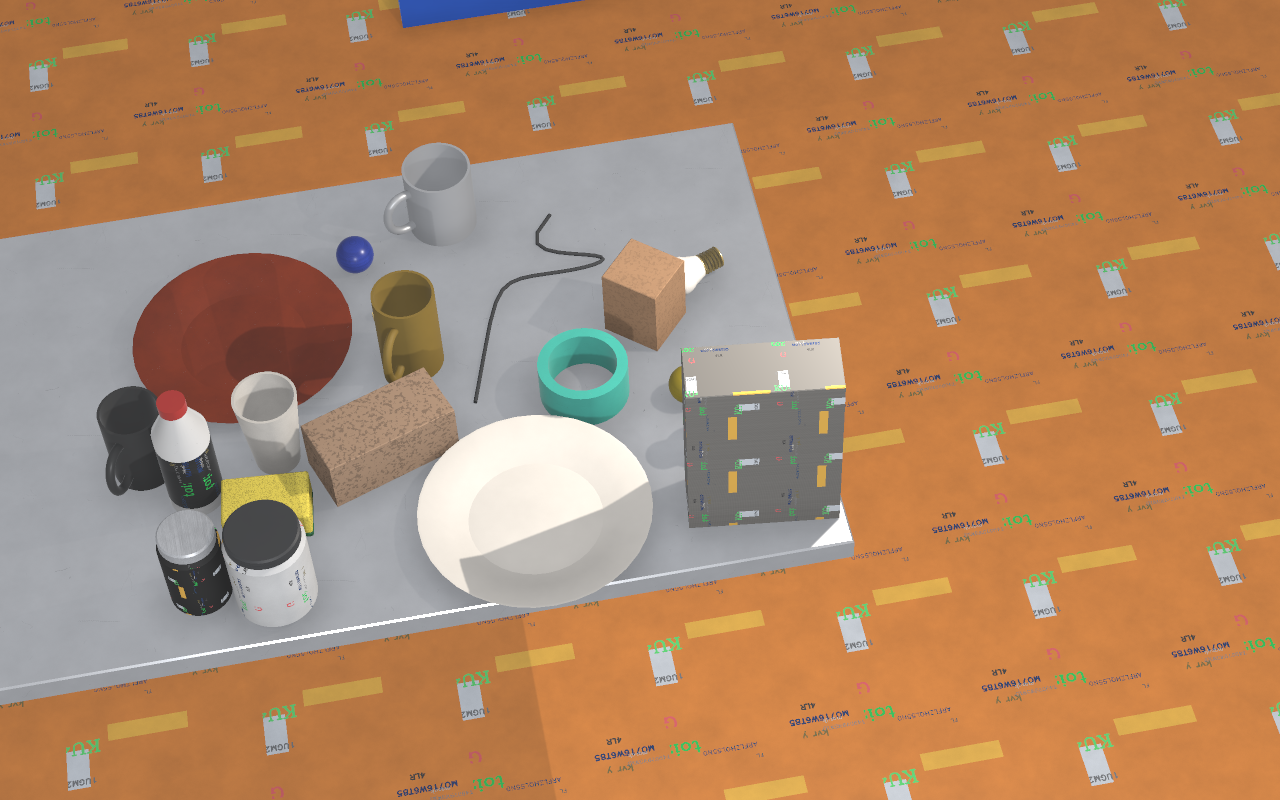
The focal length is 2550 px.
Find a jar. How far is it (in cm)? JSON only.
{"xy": [193, 562], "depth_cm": 258.2}
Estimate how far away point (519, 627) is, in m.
3.720
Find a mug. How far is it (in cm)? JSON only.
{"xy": [130, 439], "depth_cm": 268.9}
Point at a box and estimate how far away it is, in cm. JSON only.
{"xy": [763, 431], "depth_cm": 257.9}
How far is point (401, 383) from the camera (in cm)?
275.4
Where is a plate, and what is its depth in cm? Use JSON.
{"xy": [534, 511], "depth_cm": 272.2}
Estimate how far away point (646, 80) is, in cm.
439.6
